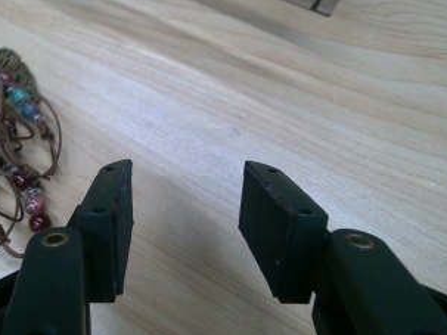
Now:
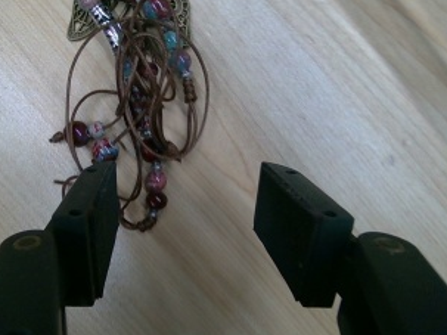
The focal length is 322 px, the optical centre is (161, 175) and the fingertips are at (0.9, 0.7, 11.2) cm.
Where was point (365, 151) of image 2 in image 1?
[211, 132]
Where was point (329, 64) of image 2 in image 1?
[154, 82]
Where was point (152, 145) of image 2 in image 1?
[19, 175]
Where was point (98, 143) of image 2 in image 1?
out of view
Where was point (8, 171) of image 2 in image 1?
out of view
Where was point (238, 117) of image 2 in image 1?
[94, 139]
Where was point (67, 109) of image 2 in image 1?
out of view
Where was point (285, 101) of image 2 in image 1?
[130, 116]
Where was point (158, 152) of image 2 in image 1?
[27, 179]
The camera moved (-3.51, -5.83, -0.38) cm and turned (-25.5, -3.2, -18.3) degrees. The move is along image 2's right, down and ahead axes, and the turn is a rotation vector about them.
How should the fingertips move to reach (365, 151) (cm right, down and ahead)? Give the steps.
Match in image 1: (211, 132)
Lens distortion: small
Without the rotation = (211, 132) rotated by (25.5, 3.2, 18.3) degrees = (278, -7)
Shift in y = -7 − 151 = -158 px
Pixels from centre = -7 − 175 = -182 px
Depth = (focal length × move down − pixels from centre × move ahead) ÷ shift = (322 × (-5.83) − (-182) × (-0.38)) ÷ (-158) = (-1877.26 − 69.16) ÷ (-158) = -1946.42 ÷ (-158) = 12.3 cm
Right of the camera = (x − centre x) × depth ÷ focal length = (365 − 161) × 12.3 ÷ 322 = 7.8 cm
Down from the camera = (y − centre y) × depth ÷ focal length = (151 − 175) × 12.3 ÷ 322 = -0.9 cm
Offset = (right, down, depth) − fingertips = (7.8, -0.9, 12.3) − (0.9, 0.7, 11.2) = (6.9, -1.6, 1.1) cm
Would closing now pinch that exact spot? no
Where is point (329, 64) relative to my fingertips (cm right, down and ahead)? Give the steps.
Match in image 1: (154, 82)
Lens distortion: small
Without the rotation = (154, 82) rotated by (25.5, 3.2, 18.3) degrees = (238, -102)
Shift in y = -102 − 64 = -166 px
Pixels from centre = -102 − 175 = -277 px
Depth = (focal length × move down − pixels from centre × move ahead) ÷ shift = (322 × (-5.83) − (-277) × (-0.38)) ÷ (-166) = (-1877.26 − 105.26) ÷ (-166) = -1982.52 ÷ (-166) = 11.9 cm
Right of the camera = (x − centre x) × depth ÷ focal length = (329 − 161) × 11.9 ÷ 322 = 6.2 cm
Down from the camera = (y − centre y) × depth ÷ focal length = (64 − 175) × 11.9 ÷ 322 = -4.1 cm
Offset = (right, down, depth) − fingertips = (6.2, -4.1, 11.9) − (0.9, 0.7, 11.2) = (5.3, -4.8, 0.7) cm
Would closing now pinch that exact spot? no
